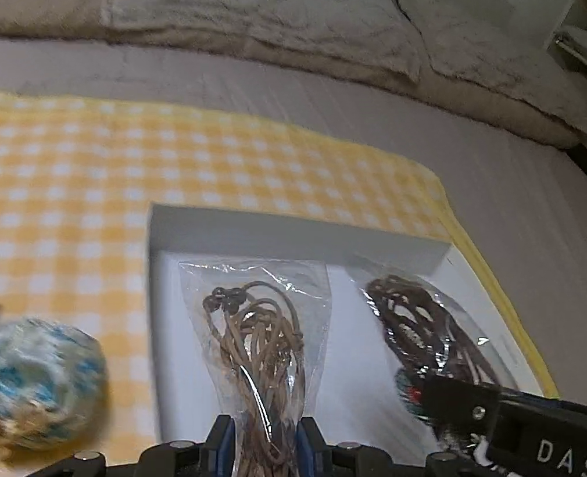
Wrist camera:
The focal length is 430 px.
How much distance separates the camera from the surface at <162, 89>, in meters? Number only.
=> 0.600
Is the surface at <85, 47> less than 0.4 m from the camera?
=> Nope.
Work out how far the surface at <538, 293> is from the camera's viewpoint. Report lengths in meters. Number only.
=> 0.555
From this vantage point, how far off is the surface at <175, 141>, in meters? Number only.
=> 0.497
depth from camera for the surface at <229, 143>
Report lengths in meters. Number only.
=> 0.529
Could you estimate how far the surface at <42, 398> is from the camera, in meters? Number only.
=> 0.192
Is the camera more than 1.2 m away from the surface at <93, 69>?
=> Nope.
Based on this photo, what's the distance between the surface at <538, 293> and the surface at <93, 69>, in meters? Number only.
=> 0.746
